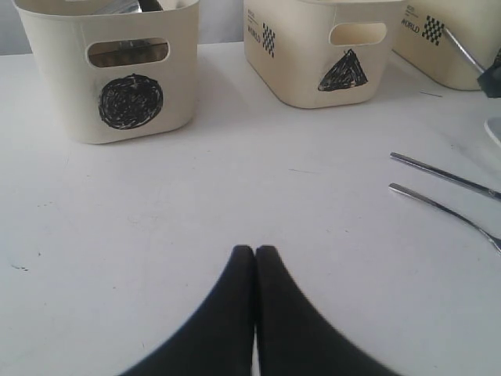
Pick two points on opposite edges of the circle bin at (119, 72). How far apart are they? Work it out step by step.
Actual span ≈ 15.0 cm
Edges: (41, 71), (196, 71)
Span in the image = 196 − 41 = 155 px
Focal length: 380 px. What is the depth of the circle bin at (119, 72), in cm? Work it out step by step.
Distance = focal length × actual span ÷ span in the image = 380 × 15.0 ÷ 155 = 36.8 cm
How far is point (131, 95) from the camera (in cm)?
39.9
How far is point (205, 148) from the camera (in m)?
0.440
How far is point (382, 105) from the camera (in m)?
0.560
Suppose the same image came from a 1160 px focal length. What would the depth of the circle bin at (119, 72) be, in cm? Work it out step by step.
Distance = focal length × actual span ÷ span in the image = 1160 × 15.0 ÷ 155 = 112.3 cm
